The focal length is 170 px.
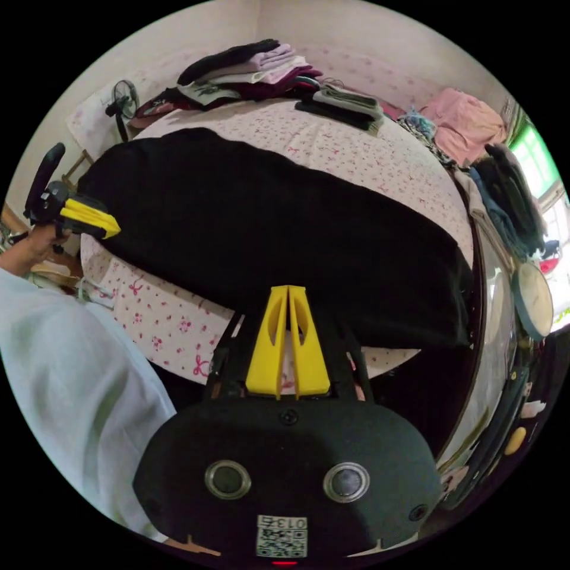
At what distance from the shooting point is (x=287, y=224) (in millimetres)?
214

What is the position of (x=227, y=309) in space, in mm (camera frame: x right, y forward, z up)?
(-76, 207, -26)

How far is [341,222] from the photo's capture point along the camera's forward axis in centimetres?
21.6

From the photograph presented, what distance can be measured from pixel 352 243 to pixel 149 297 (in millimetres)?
307

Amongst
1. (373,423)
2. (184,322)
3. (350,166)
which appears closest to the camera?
(373,423)

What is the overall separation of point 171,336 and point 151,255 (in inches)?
4.87

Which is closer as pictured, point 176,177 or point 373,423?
point 373,423

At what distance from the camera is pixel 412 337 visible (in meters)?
0.195

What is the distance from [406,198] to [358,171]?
130 mm

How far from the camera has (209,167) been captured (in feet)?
0.774

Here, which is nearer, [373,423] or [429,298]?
[373,423]

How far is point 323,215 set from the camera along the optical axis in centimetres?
21.8

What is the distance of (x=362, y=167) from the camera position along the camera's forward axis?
30.6 centimetres

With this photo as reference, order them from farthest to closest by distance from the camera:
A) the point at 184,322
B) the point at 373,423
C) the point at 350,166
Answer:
1. the point at 350,166
2. the point at 184,322
3. the point at 373,423

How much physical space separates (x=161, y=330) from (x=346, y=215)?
1.020 ft

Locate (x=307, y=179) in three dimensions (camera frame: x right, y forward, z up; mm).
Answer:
(34, 229, 174)

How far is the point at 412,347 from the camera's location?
0.203 meters

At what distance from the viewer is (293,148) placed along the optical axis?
0.995 feet

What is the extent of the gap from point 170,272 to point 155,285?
0.042m

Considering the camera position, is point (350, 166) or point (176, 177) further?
point (350, 166)

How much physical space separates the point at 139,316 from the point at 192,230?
154mm

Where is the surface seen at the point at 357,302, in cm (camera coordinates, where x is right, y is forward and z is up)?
(9.2, 20.1, -1.7)

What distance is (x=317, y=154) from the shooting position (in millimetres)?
304
